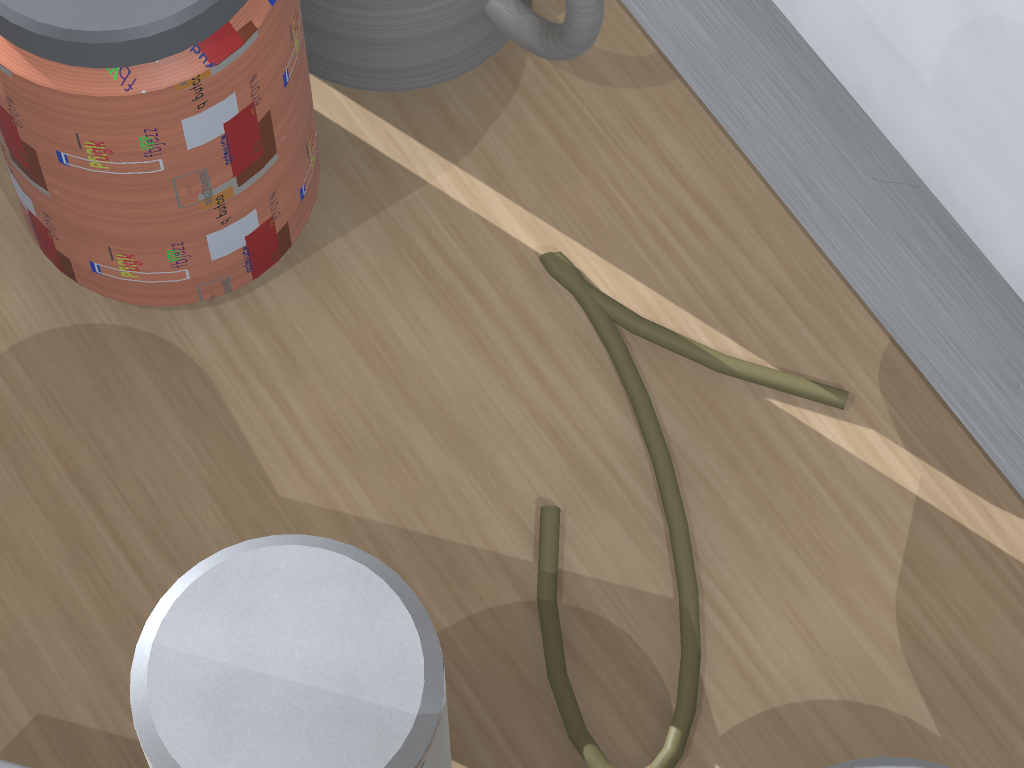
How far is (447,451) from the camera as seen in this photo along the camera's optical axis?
2.455 ft

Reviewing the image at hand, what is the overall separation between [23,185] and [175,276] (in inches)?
1.81

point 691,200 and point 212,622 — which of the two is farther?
point 691,200

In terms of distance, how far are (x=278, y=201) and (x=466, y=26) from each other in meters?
0.077

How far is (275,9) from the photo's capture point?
67.2cm

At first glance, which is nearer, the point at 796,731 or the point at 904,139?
the point at 796,731

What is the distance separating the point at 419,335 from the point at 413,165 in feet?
0.170

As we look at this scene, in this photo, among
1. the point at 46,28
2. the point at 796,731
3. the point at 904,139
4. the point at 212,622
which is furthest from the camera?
the point at 904,139

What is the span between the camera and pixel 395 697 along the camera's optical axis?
59.2cm

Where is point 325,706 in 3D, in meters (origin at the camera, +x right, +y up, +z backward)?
(-0.039, -0.067, -0.592)

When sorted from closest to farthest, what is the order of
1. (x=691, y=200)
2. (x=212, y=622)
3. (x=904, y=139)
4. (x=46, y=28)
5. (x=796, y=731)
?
(x=212, y=622)
(x=46, y=28)
(x=796, y=731)
(x=691, y=200)
(x=904, y=139)

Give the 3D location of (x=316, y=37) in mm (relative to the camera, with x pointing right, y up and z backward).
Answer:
(-53, 94, -775)

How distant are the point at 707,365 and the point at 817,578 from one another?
65 millimetres

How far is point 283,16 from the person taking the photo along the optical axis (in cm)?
68.1

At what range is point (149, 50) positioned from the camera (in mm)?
650

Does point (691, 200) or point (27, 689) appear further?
point (691, 200)

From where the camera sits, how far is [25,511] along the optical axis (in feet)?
2.433

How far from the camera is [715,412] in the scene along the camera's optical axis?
0.753 m

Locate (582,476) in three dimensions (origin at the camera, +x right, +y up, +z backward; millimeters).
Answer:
(18, -24, -745)

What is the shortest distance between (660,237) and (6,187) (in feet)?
0.589

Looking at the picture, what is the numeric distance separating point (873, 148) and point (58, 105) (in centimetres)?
86.0

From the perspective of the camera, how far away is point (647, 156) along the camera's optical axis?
0.785m

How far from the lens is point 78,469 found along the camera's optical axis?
0.746 meters
